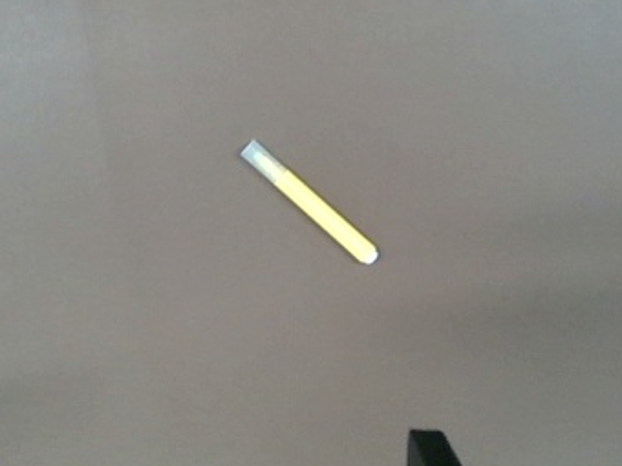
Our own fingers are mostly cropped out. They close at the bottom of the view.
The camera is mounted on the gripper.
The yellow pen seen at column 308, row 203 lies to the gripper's right.
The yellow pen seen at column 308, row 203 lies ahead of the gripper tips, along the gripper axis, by 0.383 meters.
